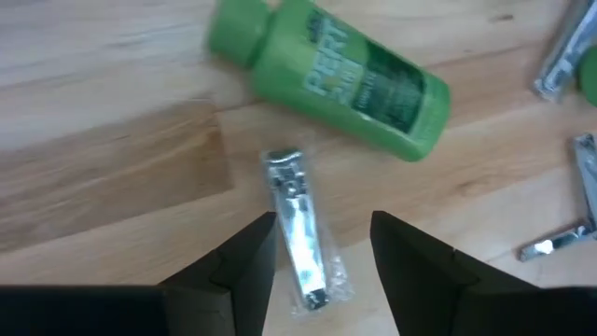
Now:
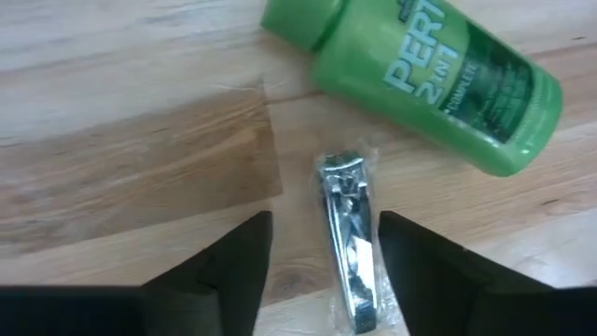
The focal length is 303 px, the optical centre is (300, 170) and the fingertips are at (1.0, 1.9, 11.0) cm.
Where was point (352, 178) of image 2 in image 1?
[290, 168]
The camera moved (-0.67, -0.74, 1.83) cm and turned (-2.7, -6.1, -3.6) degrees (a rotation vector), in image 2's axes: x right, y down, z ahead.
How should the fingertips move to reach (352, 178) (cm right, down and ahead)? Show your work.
Same point in image 1: (290, 168)
Lens distortion: small
Without the rotation = (290, 168) rotated by (2.7, 6.1, 3.6) degrees = (323, 154)
Parallax in x = 323 - 352 = -29 px
Pixels from centre = 323 - 300 = 23 px
Depth = (focal length × move right - pixels from centre × move ahead) / parallax = (303 × (-0.67) - 23 × 1.83) / (-29) = (-203.01 - 42.09) / (-29) = -245.1 / (-29) = 8.5 cm
Right of the camera = (x - centre x) × depth / focal length = (352 - 300) × 8.5 / 303 = 1.5 cm
Down from the camera = (y - centre y) × depth / focal length = (178 - 170) × 8.5 / 303 = 0.2 cm
Offset = (right, down, depth) - fingertips = (1.5, 0.2, 8.5) - (1.0, 1.9, 11.0) = (0.5, -1.7, -2.5) cm
Is that point where the fingertips would close? no
